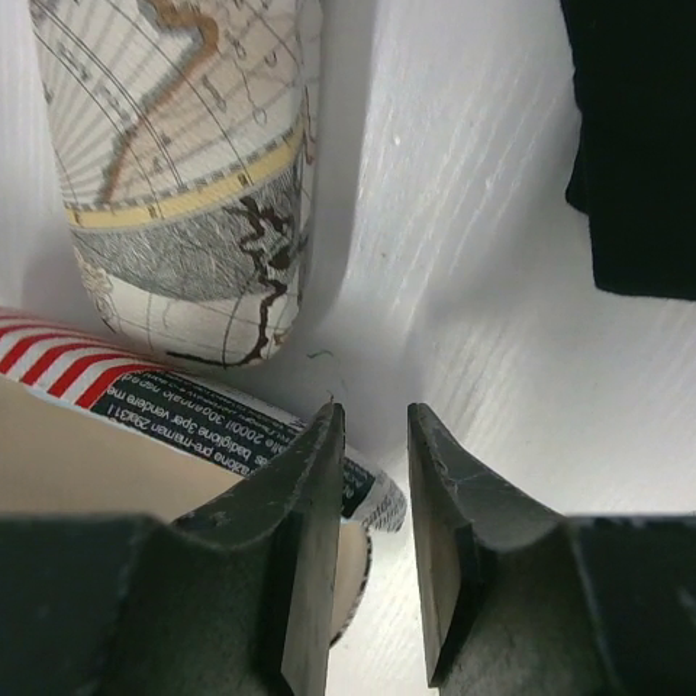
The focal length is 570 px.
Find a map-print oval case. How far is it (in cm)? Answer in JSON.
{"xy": [184, 102], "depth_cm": 12.0}
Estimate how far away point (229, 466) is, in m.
0.14
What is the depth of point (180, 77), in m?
0.12
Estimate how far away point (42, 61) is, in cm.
12.4
